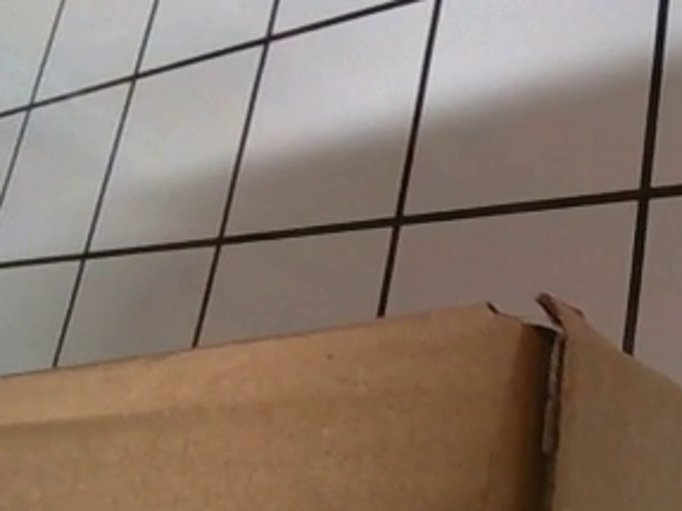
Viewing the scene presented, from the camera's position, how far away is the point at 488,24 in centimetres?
35.8

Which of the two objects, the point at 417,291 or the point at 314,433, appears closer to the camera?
the point at 314,433

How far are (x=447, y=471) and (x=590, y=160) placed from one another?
0.740 feet

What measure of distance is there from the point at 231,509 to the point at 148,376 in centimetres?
3.0

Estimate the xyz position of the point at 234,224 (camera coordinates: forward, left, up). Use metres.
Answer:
(0.417, 0.045, 0.013)

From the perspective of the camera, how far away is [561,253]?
298 mm

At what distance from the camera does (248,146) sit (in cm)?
43.0

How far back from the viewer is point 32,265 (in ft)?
1.704

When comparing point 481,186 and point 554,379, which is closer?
point 554,379

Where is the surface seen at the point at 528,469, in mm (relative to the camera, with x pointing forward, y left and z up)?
(97, -20, -23)

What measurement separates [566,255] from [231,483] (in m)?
0.200

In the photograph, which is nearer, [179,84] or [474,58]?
[474,58]

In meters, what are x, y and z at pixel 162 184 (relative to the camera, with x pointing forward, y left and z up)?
(0.465, 0.082, 0.033)

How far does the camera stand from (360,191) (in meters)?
0.372

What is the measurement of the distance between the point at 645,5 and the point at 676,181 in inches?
2.73

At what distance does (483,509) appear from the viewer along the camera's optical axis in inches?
3.63

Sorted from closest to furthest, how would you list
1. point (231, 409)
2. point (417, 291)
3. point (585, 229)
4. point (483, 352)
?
point (483, 352), point (231, 409), point (585, 229), point (417, 291)

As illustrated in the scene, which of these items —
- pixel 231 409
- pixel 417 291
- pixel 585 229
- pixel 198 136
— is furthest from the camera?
pixel 198 136

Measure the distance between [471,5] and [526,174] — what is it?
0.085m

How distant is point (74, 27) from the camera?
58.3 centimetres

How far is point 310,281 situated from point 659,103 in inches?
5.95

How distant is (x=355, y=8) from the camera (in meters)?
0.415

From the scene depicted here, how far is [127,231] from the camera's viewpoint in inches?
18.55
